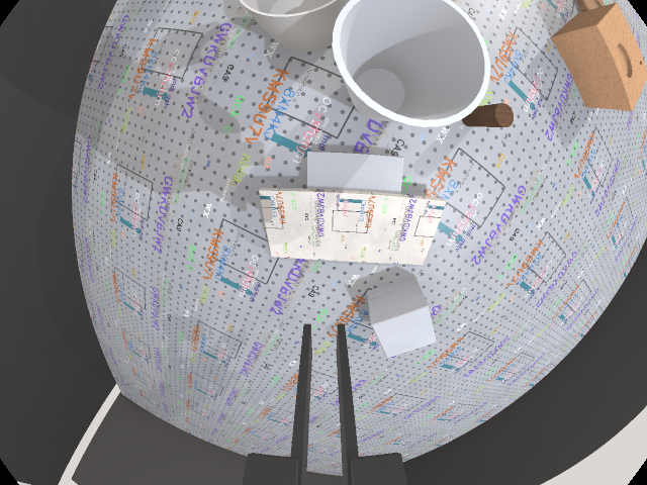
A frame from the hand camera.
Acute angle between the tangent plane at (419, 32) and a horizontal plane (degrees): 85 degrees
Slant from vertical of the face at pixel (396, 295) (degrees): 0 degrees
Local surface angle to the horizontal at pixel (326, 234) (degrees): 18 degrees
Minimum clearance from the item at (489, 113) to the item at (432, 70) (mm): 48 millimetres
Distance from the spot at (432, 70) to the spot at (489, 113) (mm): 56 millimetres
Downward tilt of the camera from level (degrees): 65 degrees
